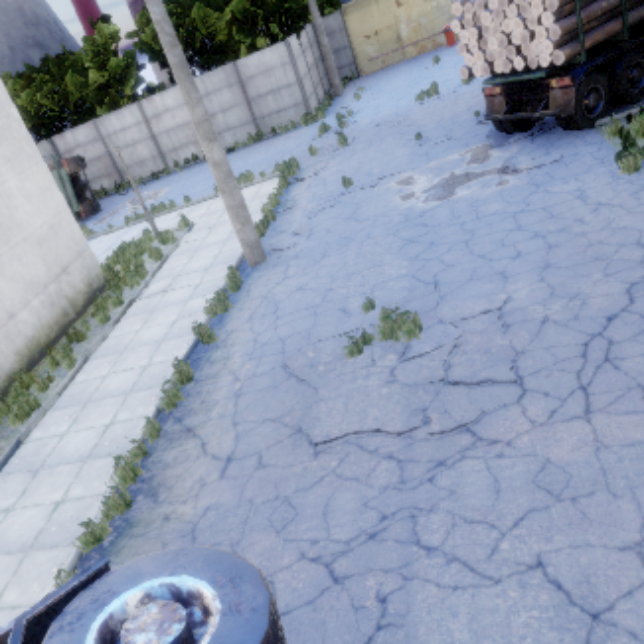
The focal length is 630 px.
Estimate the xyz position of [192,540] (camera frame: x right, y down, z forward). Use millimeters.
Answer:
(-1649, 2774, 7659)

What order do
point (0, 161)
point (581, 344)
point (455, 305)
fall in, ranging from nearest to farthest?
point (581, 344), point (455, 305), point (0, 161)

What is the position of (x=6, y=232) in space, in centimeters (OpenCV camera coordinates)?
(-786, -219, 1534)

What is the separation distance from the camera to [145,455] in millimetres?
9732

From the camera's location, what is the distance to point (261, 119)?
33.0 metres

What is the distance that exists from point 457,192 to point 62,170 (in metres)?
20.6

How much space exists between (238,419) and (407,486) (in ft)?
11.3

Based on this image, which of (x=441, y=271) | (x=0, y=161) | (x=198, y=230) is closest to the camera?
(x=441, y=271)

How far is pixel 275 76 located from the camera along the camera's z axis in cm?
3197

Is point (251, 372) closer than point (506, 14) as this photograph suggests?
Yes

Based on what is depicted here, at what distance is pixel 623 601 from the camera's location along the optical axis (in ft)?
17.6

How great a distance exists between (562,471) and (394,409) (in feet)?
8.12

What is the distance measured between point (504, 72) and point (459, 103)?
7.80 metres

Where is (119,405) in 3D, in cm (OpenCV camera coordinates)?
(-389, 162, 1167)

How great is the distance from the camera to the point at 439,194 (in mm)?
16122

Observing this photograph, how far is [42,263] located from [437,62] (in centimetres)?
2470

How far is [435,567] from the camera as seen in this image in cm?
622

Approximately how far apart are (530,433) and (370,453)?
1936mm

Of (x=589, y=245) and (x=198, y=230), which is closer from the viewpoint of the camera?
(x=589, y=245)

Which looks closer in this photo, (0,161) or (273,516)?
(273,516)

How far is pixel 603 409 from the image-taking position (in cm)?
753

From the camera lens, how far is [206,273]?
16918 mm

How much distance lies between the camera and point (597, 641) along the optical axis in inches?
202
